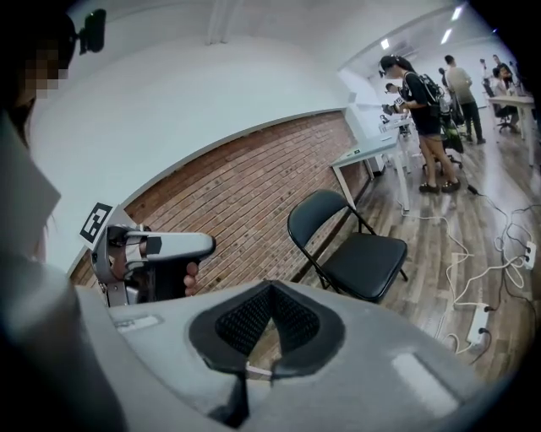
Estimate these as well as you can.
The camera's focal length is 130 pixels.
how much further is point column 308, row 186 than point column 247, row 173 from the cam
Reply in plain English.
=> Relative to point column 247, row 173, point column 308, row 186 is further back by 30.2 cm.
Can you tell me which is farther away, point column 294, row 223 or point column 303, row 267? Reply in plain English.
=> Of point column 294, row 223 and point column 303, row 267, the more remote from the camera is point column 303, row 267.
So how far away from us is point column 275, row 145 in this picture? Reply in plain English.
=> In camera coordinates, point column 275, row 145 has a depth of 113.3 cm.
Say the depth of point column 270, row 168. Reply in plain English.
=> The scene depth at point column 270, row 168 is 110.2 cm.
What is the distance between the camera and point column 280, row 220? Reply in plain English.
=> Relative to the camera, point column 280, row 220 sits at a depth of 113.6 cm.
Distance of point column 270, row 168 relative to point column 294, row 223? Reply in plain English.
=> Taking depth into account, point column 294, row 223 and point column 270, row 168 are 63.6 cm apart.
